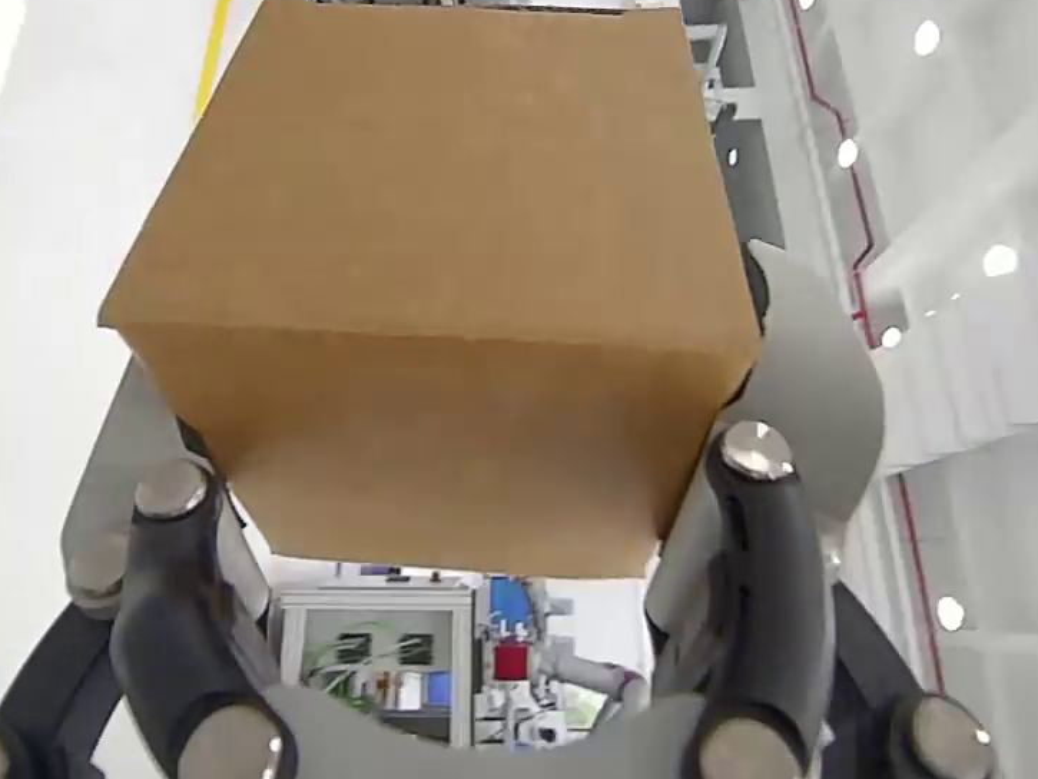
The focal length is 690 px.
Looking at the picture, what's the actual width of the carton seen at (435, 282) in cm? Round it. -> 8 cm
